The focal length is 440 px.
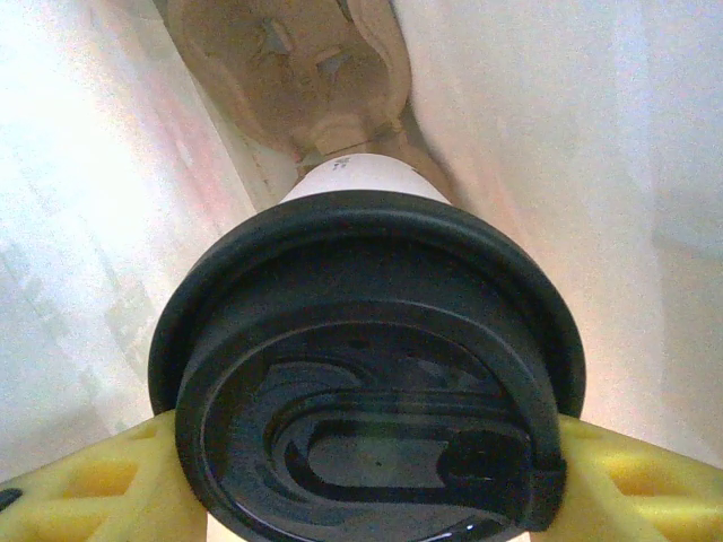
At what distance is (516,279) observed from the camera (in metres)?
0.08

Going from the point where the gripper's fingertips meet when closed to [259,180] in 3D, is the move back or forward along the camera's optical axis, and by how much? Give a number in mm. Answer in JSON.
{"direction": "forward", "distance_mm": 192}

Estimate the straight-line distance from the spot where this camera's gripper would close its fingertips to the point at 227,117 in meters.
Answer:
0.23

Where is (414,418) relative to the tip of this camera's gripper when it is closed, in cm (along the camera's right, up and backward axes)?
(0.7, 1.1, 1.9)

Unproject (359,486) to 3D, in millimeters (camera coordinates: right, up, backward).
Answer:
(-1, -39, -81)

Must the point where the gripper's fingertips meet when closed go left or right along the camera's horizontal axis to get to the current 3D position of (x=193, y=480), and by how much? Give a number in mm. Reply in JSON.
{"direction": "left", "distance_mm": 33}

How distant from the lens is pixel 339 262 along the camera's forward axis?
0.07m

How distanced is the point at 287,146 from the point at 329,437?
0.23 metres

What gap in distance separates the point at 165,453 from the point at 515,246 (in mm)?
70

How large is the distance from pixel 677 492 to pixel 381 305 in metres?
0.05

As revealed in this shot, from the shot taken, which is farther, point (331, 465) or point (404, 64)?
point (404, 64)

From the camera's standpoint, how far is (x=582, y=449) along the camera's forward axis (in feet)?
0.24

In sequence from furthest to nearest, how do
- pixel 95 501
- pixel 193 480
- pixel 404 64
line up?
pixel 404 64, pixel 193 480, pixel 95 501

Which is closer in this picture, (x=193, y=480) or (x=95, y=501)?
(x=95, y=501)

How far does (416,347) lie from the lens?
0.229 feet

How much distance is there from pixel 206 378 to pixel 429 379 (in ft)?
0.12

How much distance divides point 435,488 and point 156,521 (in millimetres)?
47

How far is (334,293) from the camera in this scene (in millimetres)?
65

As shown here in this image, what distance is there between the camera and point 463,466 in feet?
0.26

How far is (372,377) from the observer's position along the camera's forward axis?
73 mm

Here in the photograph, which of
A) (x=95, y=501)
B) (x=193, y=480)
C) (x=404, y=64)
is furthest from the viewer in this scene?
(x=404, y=64)

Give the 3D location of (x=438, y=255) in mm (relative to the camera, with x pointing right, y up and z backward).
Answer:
(13, 3, -76)

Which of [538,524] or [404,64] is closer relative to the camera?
[538,524]

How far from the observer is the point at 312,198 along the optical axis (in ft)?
0.24

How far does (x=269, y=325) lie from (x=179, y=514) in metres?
0.04

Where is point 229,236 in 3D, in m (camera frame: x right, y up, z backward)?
(-0.023, 0.007, -0.076)

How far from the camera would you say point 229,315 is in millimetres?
71
